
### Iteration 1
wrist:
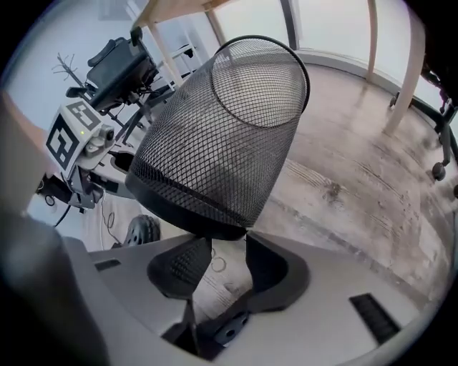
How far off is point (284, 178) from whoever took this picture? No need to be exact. Roughly 22 centimeters.
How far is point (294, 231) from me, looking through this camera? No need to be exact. It's roughly 18 centimeters from the lens.
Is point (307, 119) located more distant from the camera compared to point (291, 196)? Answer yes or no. yes
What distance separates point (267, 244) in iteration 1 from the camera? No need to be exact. 8 centimeters.
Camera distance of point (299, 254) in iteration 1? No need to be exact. 6 centimeters from the camera.

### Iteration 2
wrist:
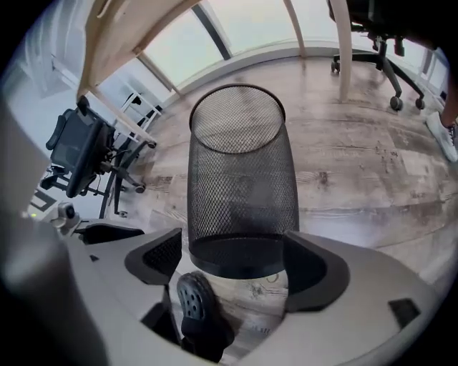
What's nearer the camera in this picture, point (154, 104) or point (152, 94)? Closer: point (152, 94)
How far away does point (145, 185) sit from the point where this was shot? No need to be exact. Around 63 centimeters.
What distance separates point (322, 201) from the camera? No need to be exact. Roughly 22 centimeters from the viewpoint.
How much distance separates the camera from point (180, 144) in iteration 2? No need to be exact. Roughly 58 centimeters from the viewpoint.

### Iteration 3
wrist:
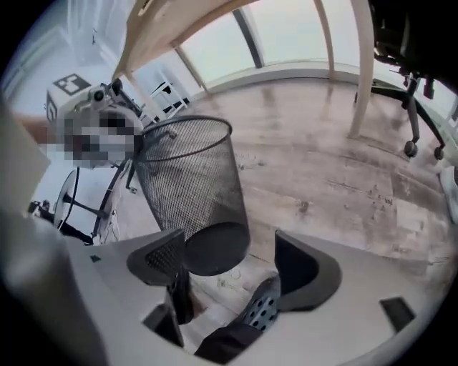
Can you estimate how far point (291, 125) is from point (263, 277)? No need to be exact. Around 59 centimeters, point to point.
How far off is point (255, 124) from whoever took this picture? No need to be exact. Depth: 52 centimeters.
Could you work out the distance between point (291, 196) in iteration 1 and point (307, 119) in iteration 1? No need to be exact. I'd say 26 centimeters.
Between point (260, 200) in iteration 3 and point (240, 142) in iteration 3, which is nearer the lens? Point (260, 200) in iteration 3, it seems.
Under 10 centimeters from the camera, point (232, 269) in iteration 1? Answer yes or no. no
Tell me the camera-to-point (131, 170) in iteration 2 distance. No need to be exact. About 93 centimeters from the camera.
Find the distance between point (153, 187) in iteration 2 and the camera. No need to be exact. It's about 56 centimeters away.
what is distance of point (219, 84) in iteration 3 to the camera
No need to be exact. About 99 centimeters from the camera.
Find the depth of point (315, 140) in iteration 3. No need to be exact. About 35 centimeters from the camera.
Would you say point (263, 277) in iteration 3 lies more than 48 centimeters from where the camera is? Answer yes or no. no
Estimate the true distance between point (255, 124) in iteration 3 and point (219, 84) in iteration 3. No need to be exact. That's roughly 95 centimeters.
